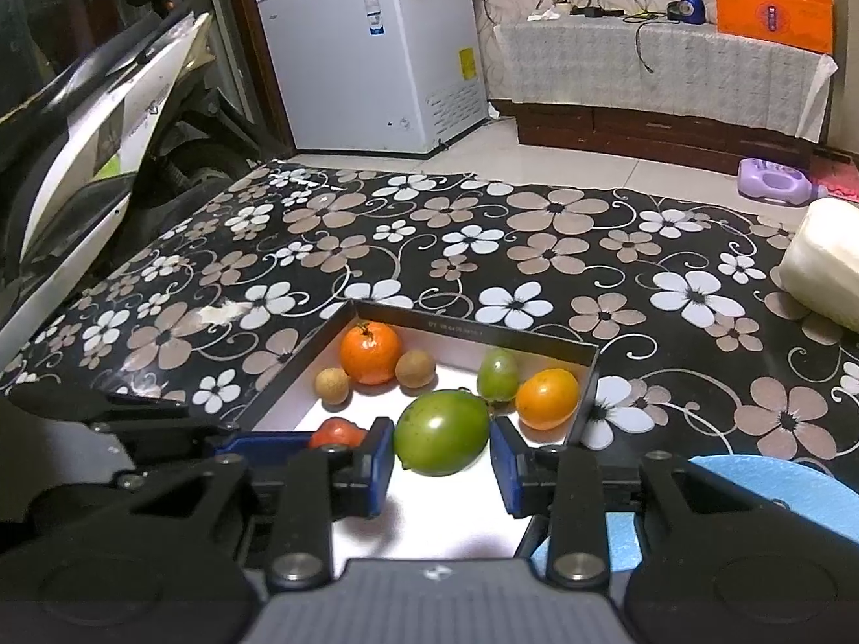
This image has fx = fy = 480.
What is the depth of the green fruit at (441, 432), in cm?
14.9
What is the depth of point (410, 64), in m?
1.660
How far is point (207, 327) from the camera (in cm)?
41.7
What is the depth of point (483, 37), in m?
2.003
